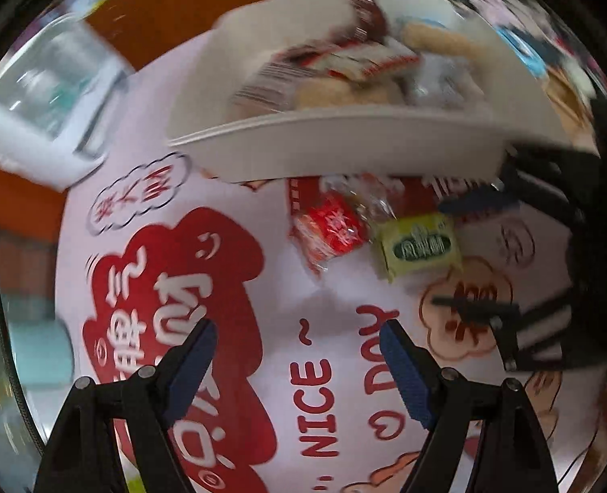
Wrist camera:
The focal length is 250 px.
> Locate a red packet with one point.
(331,231)
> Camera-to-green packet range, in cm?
16.5 centimetres.
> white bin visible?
Yep.
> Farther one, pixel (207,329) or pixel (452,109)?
Pixel (452,109).
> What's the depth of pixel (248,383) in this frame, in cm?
18.3 centimetres.
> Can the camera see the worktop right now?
Yep.
